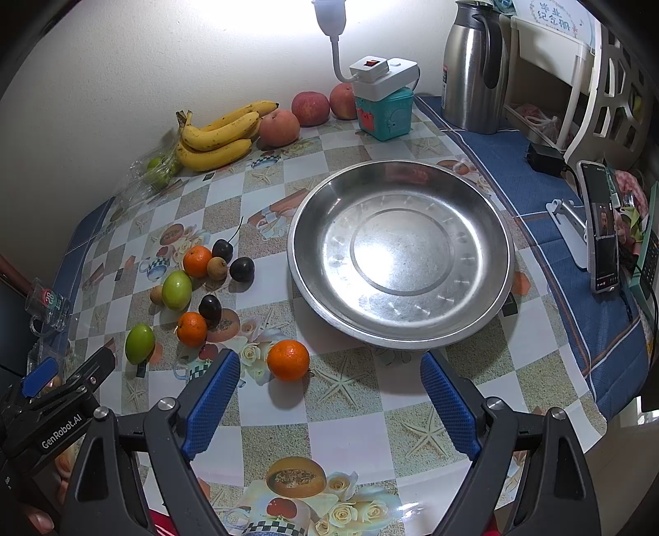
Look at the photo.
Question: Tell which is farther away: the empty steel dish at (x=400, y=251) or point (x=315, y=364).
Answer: empty steel dish at (x=400, y=251)

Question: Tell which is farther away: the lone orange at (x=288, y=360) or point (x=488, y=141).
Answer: point (x=488, y=141)

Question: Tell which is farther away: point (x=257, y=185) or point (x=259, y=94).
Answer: point (x=259, y=94)

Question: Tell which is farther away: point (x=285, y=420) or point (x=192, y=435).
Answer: point (x=285, y=420)

